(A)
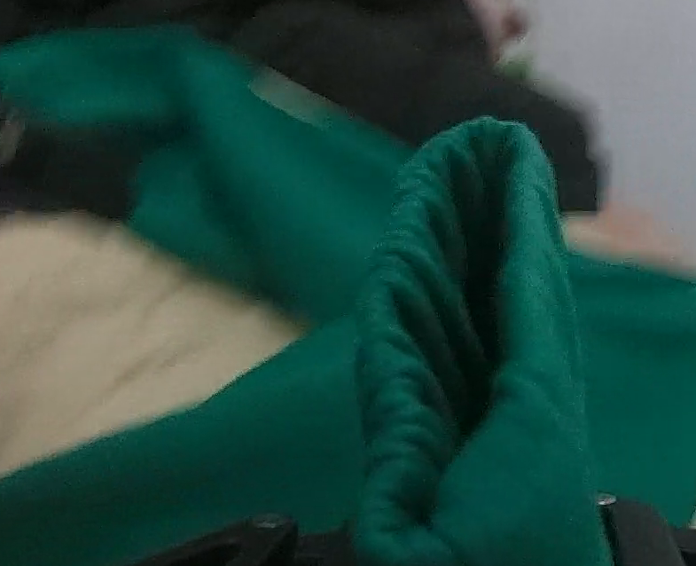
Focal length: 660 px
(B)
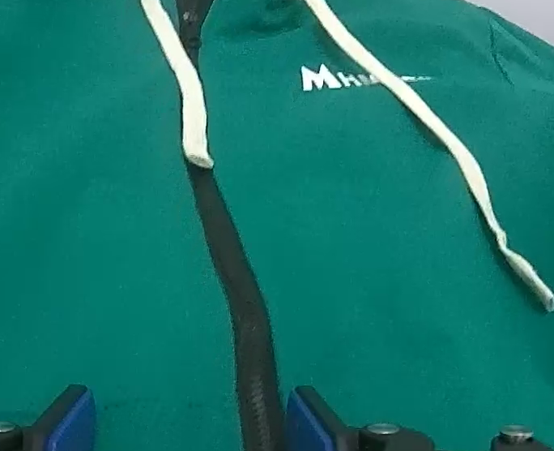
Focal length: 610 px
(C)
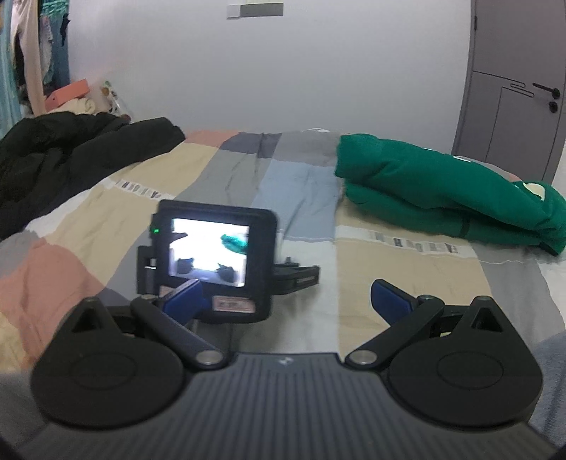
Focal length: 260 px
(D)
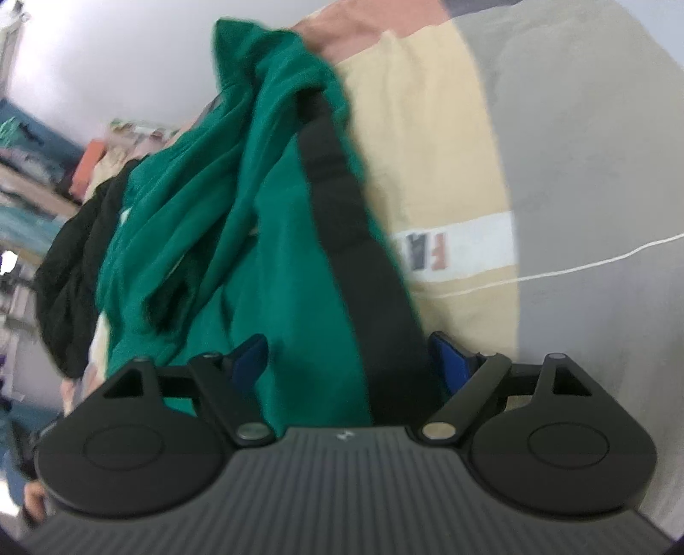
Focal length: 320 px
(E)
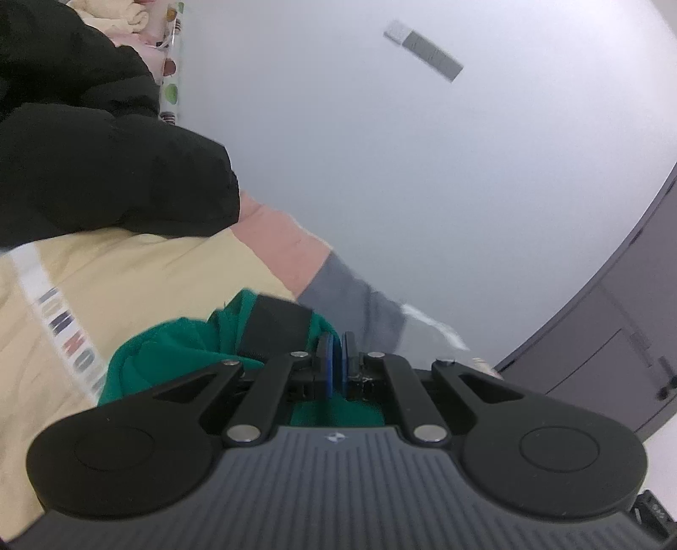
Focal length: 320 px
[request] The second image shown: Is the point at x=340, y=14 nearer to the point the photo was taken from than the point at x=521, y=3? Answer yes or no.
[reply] Yes
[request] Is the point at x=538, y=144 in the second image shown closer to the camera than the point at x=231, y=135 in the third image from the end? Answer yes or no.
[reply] Yes
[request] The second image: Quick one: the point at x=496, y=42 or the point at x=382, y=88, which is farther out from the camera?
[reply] The point at x=496, y=42
